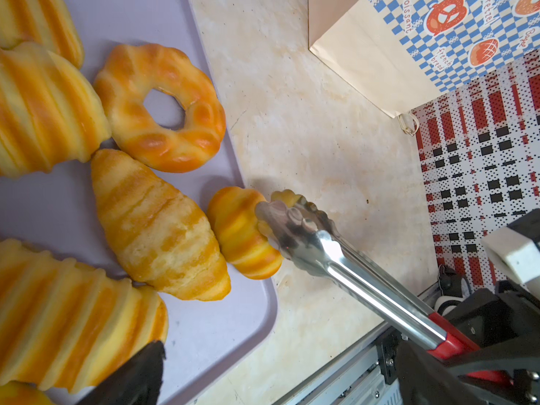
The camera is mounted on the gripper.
**Which object is closer to the gripper's fingertips, the croissant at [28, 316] or the longer bread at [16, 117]?**
The croissant

**Which side of the image would the croissant move toward on its way to the donut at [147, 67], the left or the right?**
Right

**If the donut stays put, does the longer bread need a nudge closer to the camera or farther from the camera to meet it?**
Farther

**To head to the croissant, should the donut move down or up in the image?**
Down

